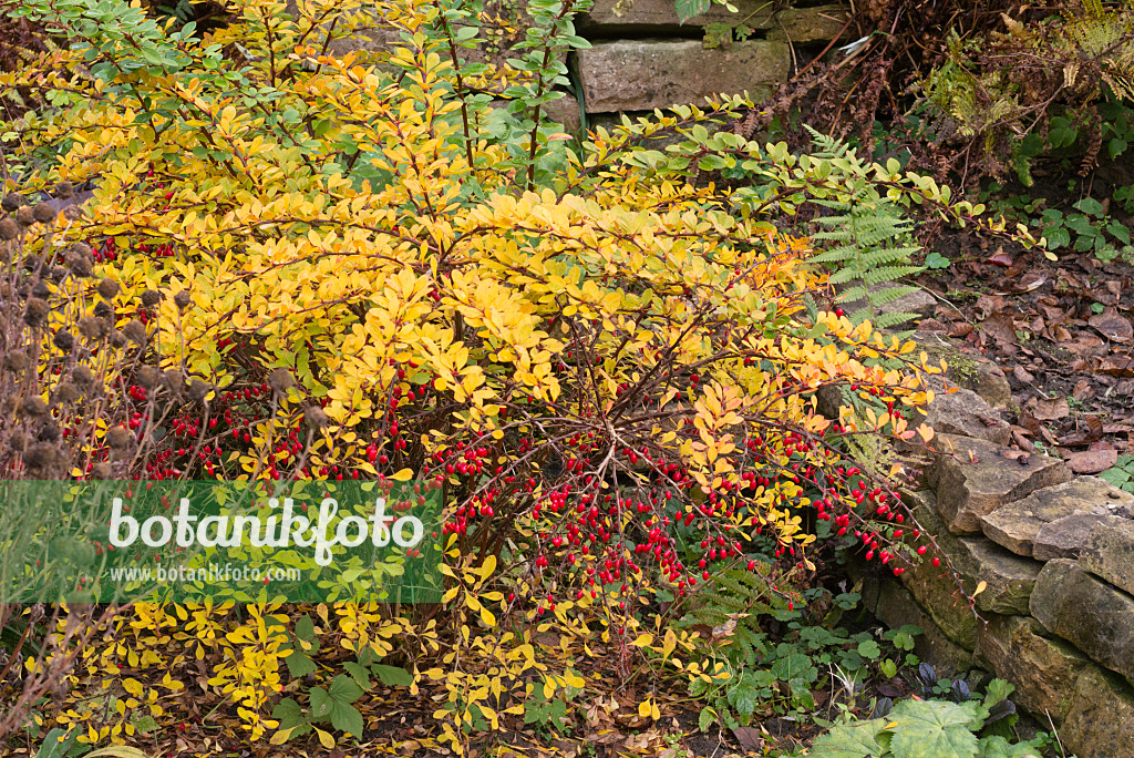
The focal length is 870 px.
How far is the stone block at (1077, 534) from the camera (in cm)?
229.3
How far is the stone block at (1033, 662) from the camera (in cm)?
222.5
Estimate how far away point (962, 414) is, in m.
2.785
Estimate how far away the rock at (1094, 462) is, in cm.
268.4
